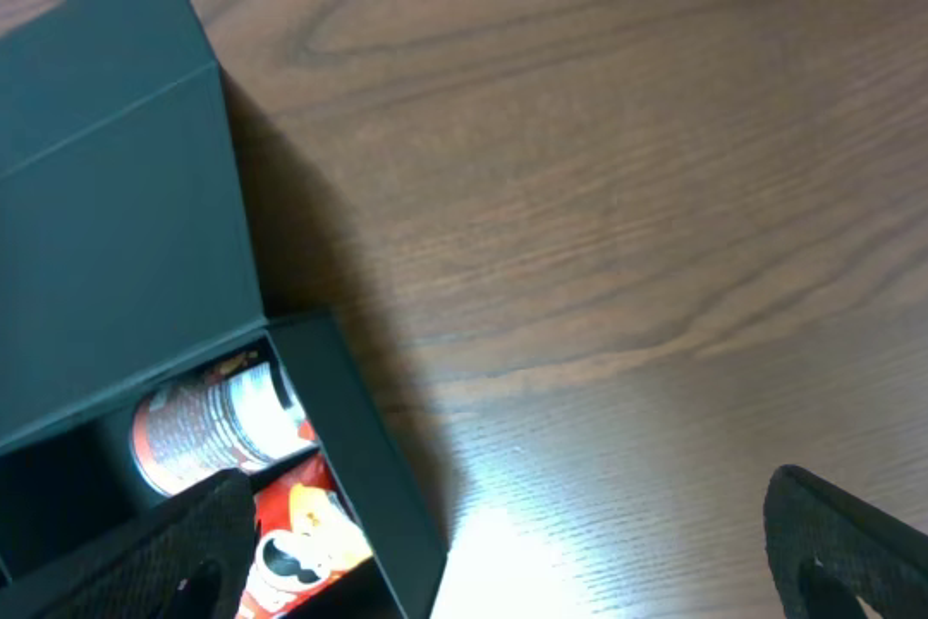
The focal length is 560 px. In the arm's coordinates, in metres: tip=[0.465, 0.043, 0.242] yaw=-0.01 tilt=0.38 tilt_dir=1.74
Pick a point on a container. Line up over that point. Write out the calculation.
Container: pixel (97, 224)
Spot straight below the gripper: (532, 341)
Offset right in the image ~ -0.255 m
Offset up in the image ~ 0.067 m
Image right, in the arm's axes = (cos(yaw), sin(yaw)) = (cos(-0.01), sin(-0.01)) = (1.000, -0.010)
Image up, in the arm's axes = (-sin(yaw), cos(yaw)) = (0.010, 1.000)
Move = offset right * image right + offset up * image up = -0.255 * (1.000, -0.010) + 0.067 * (0.010, 1.000) = (-0.254, 0.070) m
New position = tip + move = (0.465, 0.043) + (-0.254, 0.070) = (0.211, 0.113) m
Distance to move = sqrt((-0.254)**2 + 0.070**2) = 0.263 m
Lined up before the move (within 0.02 m)? 0.263 >= 0.02, so no
